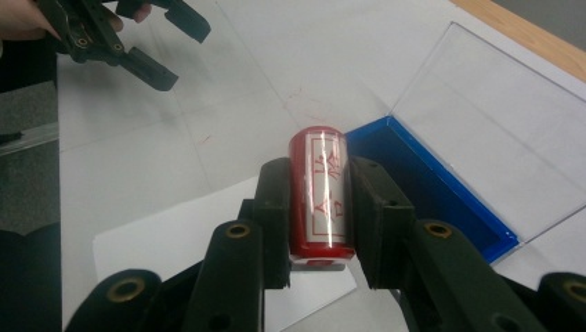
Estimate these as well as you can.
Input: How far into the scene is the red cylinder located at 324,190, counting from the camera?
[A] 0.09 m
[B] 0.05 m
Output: A
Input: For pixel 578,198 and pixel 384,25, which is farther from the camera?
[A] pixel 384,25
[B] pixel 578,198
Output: A
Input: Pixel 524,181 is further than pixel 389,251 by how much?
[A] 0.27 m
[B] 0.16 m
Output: B
